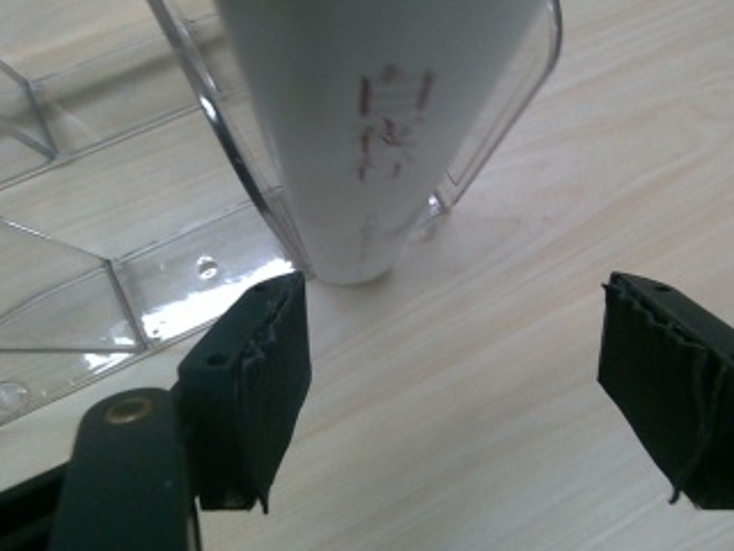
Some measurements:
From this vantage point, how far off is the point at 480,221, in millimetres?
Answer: 245
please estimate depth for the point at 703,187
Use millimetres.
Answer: 251
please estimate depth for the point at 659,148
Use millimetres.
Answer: 253
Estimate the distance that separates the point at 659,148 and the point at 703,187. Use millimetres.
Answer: 31
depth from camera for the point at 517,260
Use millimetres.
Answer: 243
